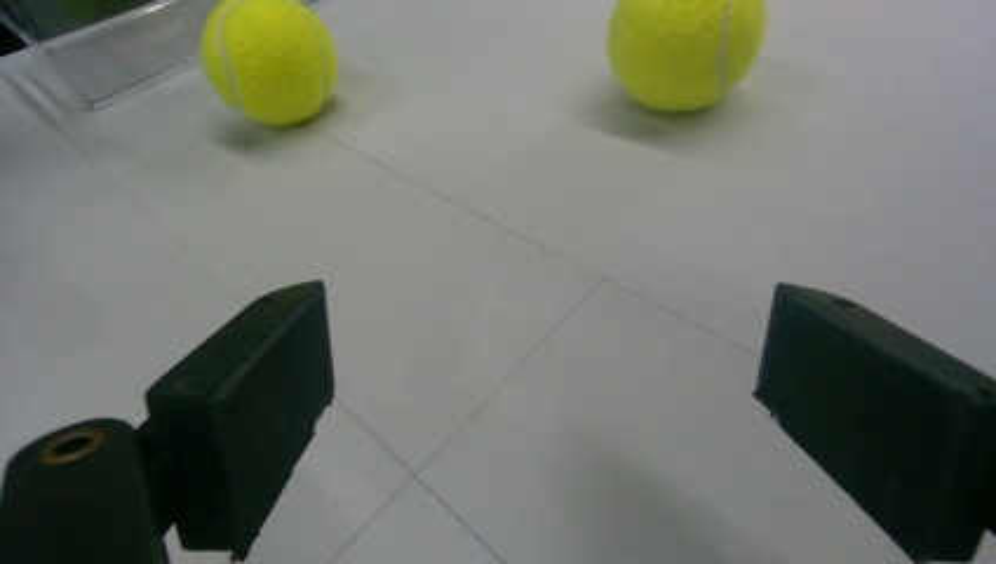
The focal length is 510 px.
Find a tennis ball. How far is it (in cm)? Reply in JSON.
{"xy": [682, 41], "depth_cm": 21.1}
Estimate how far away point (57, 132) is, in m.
0.32
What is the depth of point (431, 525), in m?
0.14
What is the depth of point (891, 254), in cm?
18.0
